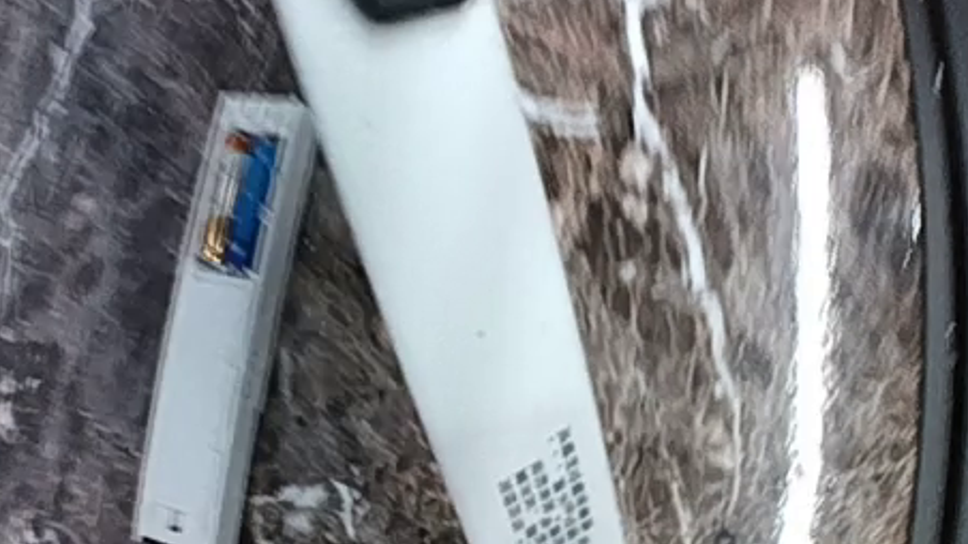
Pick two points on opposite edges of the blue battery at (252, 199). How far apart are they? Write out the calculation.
Physical size ≈ 4.4 cm
Edge pixels: (242, 272), (261, 136)
Apparent size = √((261 − 242)² + (272 − 136)²) = 137 px
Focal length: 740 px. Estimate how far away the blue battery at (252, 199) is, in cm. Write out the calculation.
Depth = focal length × physical size ÷ apparent size = 740 × 4.4 ÷ 137 = 23.8 cm
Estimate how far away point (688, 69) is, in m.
0.23
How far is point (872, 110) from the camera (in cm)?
21.4
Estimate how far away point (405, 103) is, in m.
0.09
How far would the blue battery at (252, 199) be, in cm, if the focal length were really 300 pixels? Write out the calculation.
Depth = focal length × physical size ÷ apparent size = 300 × 4.4 ÷ 137 = 9.6 cm
